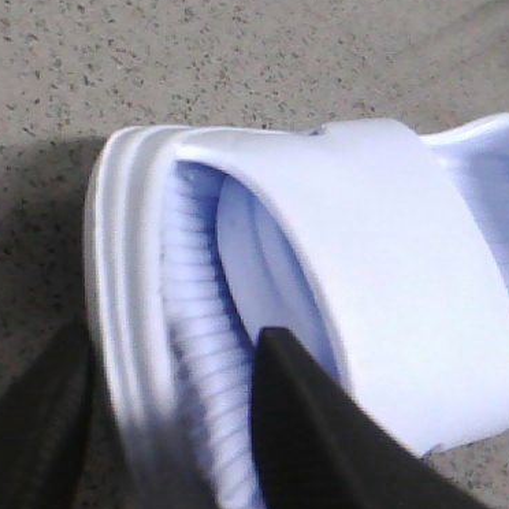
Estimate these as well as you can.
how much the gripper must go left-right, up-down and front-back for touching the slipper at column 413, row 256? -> The fingertips need to go 55 mm to the right, 1 mm up and 42 mm forward.
